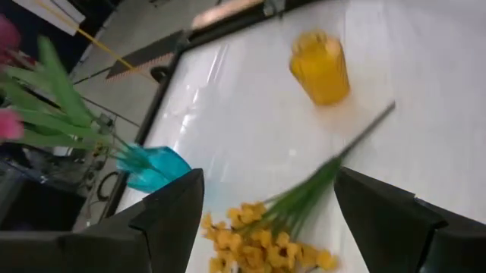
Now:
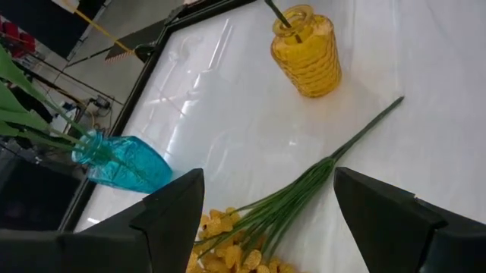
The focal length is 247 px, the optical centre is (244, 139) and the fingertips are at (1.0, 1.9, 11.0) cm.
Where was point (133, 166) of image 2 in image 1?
[167, 173]
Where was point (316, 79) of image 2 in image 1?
[327, 89]
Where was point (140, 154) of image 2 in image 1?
[172, 162]
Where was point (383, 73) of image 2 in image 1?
[378, 83]
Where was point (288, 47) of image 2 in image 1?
[304, 63]
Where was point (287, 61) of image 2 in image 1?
[303, 75]
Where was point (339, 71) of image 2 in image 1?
[346, 83]
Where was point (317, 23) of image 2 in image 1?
[328, 43]
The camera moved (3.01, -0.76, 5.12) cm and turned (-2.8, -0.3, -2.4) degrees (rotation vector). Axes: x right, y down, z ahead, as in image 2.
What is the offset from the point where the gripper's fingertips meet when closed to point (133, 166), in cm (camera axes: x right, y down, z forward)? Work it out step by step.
Same point in image 1: (167, 173)
Lens distortion: small
Corrected for the turn = (167, 173) rotated by (2.8, 0.3, 2.4) degrees = (168, 158)
Shift in x = 168 - 133 = 35 px
Pixels from centre = 168 - 244 = -76 px
Depth = (focal length * move right - pixels from centre * move ahead) / shift = (247 * 3.01 - (-76) * 5.12) / 35 = (743.47 - (-389.12)) / 35 = 1132.59 / 35 = 32.4 cm
Right of the camera: about -14.7 cm
Down from the camera: about 3.6 cm
Offset = (right, down, depth) - fingertips = (-14.7, 3.6, 32.4) - (1.0, 1.9, 11.0) = (-15.7, 1.7, 21.4) cm
Between the fingers? no
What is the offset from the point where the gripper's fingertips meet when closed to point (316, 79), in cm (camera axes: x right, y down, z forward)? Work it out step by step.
Same point in image 1: (327, 89)
Lens distortion: small, but the point shifts too little to triangulate reliably
Depth: about 28.4 cm
Right of the camera = (x - centre x) * depth / focal length = (316 - 244) * 28.4 / 247 = 8.3 cm
Down from the camera = (y - centre y) * depth / focal length = (79 - 139) * 28.4 / 247 = -6.9 cm
Offset = (right, down, depth) - fingertips = (8.3, -6.9, 28.4) - (1.0, 1.9, 11.0) = (7.3, -8.8, 17.4) cm
Between the fingers? no
